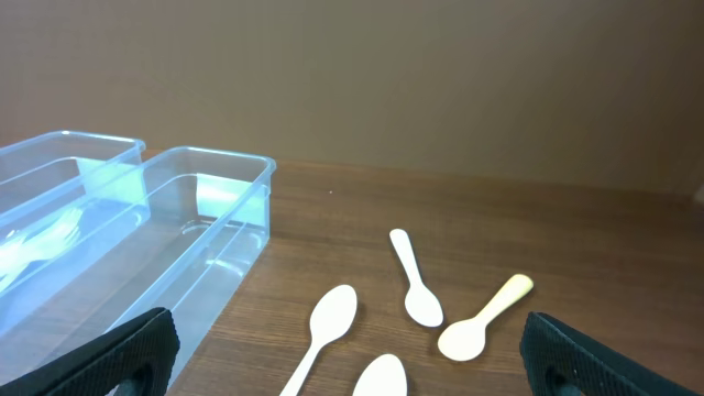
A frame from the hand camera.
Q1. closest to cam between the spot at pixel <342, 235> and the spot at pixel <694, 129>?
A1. Pretty sure it's the spot at pixel <342, 235>.

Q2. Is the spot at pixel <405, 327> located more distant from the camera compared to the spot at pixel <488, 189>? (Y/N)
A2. N

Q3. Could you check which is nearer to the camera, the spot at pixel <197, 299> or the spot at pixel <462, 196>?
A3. It's the spot at pixel <197, 299>.

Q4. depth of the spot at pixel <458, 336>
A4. Maybe 31.3 cm.

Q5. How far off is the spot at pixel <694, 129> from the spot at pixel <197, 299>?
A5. They're about 73.9 cm apart.

